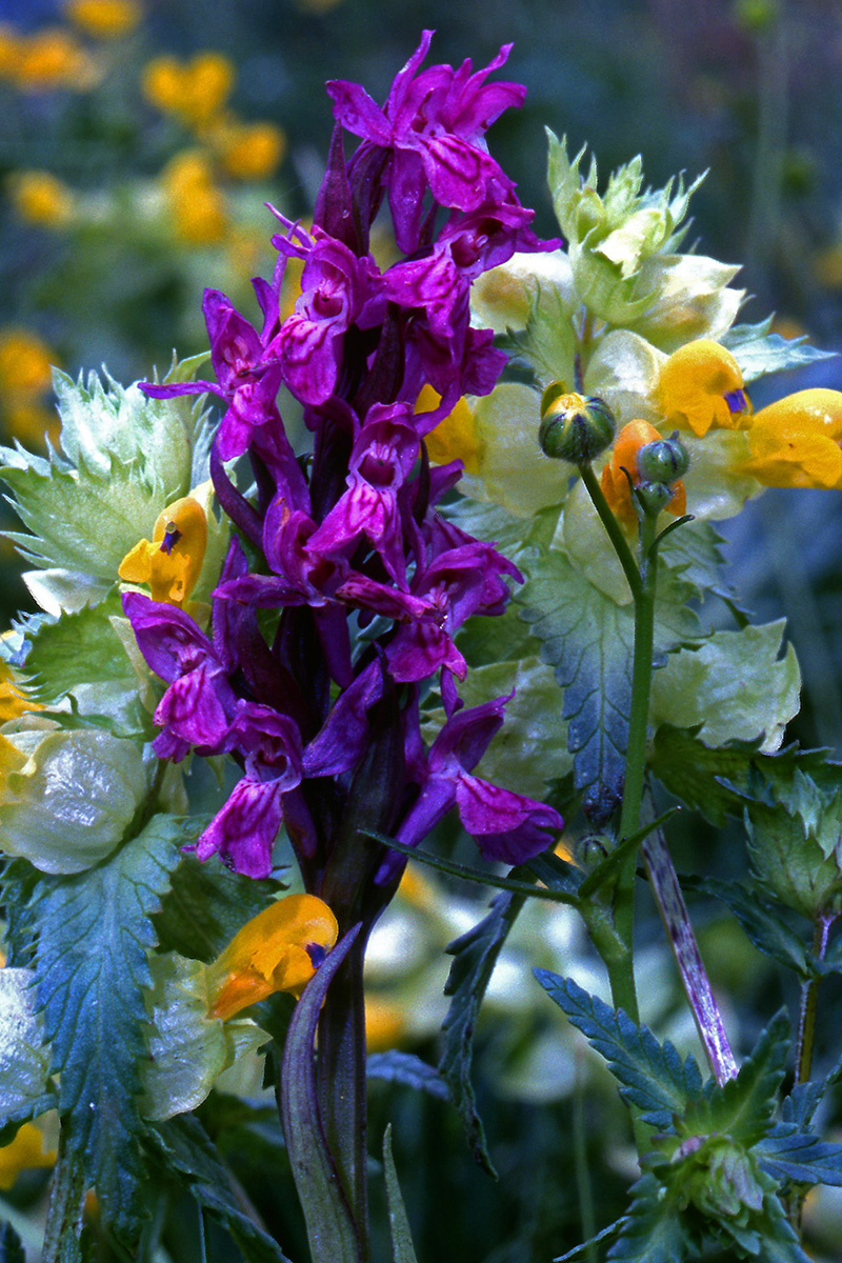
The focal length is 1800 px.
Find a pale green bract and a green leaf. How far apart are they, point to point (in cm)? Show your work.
Pale green bract: at (187, 1038), depth ~ 17.5 cm
Green leaf: at (102, 1002), depth ~ 16.6 cm
Gap across the image ~ 0.9 cm
Depth gap = 17.5 - 16.6 = 0.9 cm
Distance = sqrt(gap across the image**2 + depth gap**2) = sqrt(0.9**2 + 0.9**2) = 1.3 cm
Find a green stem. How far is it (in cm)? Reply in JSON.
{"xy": [638, 730], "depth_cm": 16.8}
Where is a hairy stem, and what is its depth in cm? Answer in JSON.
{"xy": [688, 958], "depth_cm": 18.6}
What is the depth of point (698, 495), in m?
0.196
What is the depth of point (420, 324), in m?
0.169
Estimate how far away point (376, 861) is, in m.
0.170
